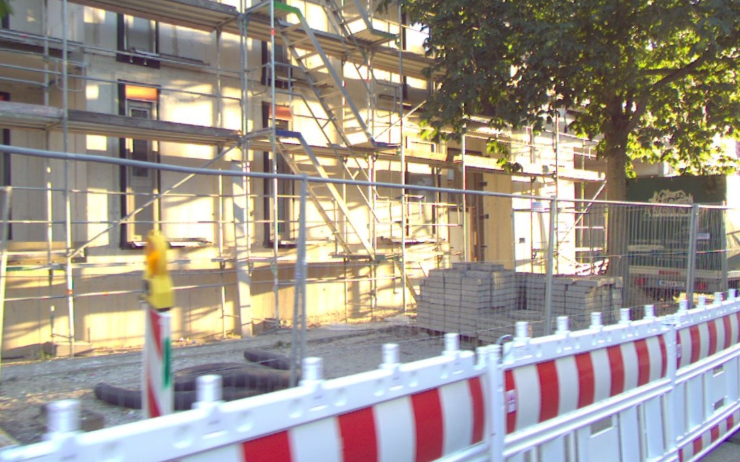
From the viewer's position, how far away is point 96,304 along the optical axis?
33.6 feet

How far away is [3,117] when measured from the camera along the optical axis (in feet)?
28.2

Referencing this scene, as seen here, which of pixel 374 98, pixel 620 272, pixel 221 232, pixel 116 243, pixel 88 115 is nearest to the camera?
pixel 88 115

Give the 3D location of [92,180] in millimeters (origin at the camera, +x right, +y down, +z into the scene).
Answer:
(-4504, -803, 10337)

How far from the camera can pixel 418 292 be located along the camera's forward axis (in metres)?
10.8

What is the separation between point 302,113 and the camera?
1362 cm

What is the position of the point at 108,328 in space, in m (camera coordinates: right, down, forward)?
(-4.28, 1.53, 10.42)

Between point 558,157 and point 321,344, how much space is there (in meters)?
13.4

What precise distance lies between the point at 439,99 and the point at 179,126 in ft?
15.6

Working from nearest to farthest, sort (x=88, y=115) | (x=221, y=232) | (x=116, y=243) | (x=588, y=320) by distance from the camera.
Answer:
(x=88, y=115)
(x=588, y=320)
(x=116, y=243)
(x=221, y=232)

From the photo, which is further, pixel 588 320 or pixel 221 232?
pixel 221 232

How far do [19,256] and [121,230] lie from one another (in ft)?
5.72

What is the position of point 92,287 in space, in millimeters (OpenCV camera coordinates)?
(-4469, 874, 10231)

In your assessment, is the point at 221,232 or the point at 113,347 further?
the point at 221,232

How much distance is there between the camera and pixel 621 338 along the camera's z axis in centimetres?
1079

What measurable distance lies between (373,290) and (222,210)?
3332 millimetres

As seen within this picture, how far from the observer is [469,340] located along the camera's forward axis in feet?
33.1

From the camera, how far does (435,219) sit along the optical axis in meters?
16.8

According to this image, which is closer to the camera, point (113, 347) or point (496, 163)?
point (113, 347)

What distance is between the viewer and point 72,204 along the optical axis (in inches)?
421

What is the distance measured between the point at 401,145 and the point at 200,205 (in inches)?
222

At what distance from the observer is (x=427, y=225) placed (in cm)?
1678

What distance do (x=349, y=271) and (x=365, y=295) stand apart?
661 millimetres
